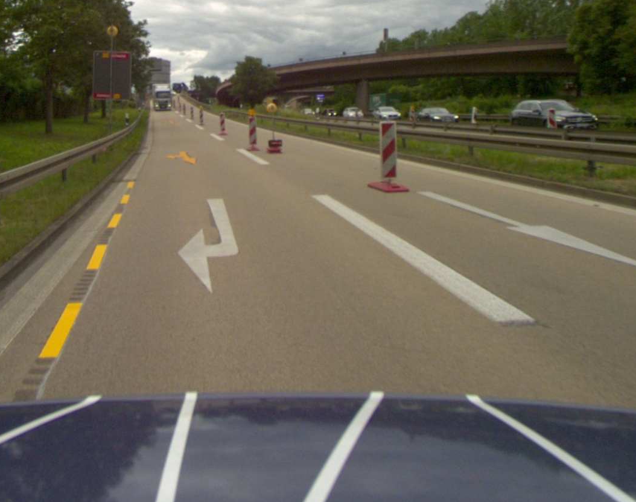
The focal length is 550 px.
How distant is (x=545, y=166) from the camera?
12.4 meters

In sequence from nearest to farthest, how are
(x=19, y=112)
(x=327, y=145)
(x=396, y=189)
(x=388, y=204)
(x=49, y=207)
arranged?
(x=49, y=207) < (x=388, y=204) < (x=396, y=189) < (x=327, y=145) < (x=19, y=112)

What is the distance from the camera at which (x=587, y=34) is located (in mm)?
59101

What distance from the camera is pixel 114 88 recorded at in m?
16.7

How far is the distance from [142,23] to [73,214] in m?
32.4

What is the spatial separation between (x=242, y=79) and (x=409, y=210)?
207 feet

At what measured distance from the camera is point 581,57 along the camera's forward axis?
59944mm

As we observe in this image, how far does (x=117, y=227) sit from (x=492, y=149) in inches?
350

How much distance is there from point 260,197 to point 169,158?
9314mm

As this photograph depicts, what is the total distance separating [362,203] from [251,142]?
52.6 ft

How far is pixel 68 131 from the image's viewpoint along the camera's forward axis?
27.0 m

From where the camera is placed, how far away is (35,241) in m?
6.20

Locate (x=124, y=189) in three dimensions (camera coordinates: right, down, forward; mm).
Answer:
(-4235, -1230, 11443)

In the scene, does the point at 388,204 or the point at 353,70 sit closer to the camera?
the point at 388,204

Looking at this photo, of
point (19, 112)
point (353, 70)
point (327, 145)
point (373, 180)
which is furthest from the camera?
point (353, 70)

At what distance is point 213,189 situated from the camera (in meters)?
11.3

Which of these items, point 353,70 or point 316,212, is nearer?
point 316,212

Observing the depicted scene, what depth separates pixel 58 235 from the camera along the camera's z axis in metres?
6.84

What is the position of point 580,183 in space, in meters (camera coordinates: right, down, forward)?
(4.37, -1.29, 10.82)

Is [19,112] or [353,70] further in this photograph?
[353,70]

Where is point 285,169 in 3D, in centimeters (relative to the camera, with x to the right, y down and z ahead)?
(-95, -214, 1484)

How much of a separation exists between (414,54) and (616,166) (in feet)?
212

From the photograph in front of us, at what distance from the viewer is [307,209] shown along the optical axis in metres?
9.30
